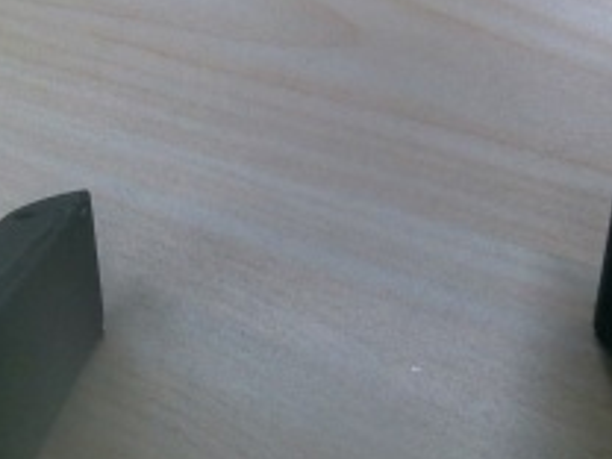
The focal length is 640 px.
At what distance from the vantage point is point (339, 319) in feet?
0.341

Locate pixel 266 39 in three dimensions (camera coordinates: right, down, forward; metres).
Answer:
(-0.008, -0.039, 0.128)

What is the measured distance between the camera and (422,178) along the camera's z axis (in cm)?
11.5

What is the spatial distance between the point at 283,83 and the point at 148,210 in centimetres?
3.6

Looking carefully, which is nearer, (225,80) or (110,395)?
(110,395)

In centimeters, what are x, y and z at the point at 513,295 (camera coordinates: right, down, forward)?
(3.4, 1.1, 10.6)

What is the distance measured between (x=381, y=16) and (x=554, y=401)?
81 millimetres

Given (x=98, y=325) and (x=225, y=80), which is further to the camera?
(x=225, y=80)

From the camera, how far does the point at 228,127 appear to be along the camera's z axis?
0.391 feet

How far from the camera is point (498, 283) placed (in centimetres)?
10.7

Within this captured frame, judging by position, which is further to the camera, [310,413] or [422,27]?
[422,27]

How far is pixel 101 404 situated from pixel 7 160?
49 millimetres

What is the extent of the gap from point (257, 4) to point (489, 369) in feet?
0.279

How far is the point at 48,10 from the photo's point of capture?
13.1 centimetres

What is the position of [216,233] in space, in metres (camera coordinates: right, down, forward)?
(-0.015, 0.001, 0.110)

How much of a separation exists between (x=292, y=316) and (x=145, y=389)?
0.025 meters

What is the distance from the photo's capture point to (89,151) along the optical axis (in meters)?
0.117

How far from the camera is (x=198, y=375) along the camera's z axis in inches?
3.93

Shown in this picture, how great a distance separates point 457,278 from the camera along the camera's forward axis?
0.352 feet

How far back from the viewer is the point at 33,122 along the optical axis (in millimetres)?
119

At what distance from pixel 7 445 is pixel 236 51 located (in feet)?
0.283
